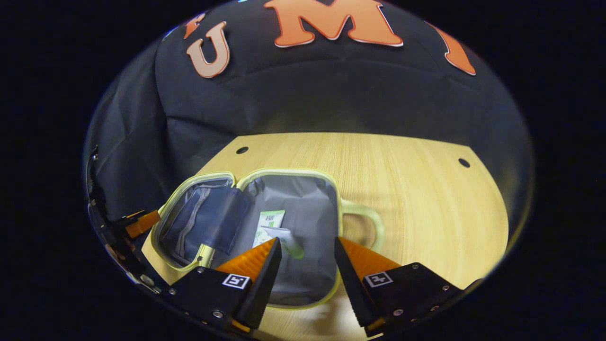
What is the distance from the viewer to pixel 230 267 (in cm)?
8.8

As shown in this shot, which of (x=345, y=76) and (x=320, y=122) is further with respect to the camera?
(x=320, y=122)

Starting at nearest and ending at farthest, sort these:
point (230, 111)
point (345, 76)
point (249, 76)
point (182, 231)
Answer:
point (182, 231), point (345, 76), point (249, 76), point (230, 111)

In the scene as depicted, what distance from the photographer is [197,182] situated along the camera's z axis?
33.3 centimetres

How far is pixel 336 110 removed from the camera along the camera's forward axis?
468 millimetres

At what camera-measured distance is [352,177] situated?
14.23 inches

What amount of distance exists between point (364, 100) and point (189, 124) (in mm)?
700

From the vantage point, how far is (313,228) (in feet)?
0.859

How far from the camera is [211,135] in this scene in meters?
0.588

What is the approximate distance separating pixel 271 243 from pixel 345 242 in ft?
0.226

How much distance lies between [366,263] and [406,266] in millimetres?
31

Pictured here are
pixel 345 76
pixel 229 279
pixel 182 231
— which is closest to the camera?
pixel 229 279

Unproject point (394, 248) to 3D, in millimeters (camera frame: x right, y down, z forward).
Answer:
(164, 126, 218)

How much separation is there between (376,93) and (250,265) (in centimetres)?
54.2

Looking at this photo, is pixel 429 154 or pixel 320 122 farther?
pixel 320 122

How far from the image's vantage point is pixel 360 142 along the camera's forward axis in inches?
18.32

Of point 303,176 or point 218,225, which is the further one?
point 303,176

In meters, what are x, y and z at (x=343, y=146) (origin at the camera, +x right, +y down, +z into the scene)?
(0.135, -0.141, 0.466)

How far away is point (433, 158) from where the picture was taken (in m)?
0.355

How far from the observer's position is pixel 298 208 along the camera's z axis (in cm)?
29.8

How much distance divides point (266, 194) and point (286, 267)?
0.575 ft

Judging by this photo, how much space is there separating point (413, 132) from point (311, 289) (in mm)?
620

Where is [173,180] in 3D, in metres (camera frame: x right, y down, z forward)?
(-0.684, -0.032, 0.621)
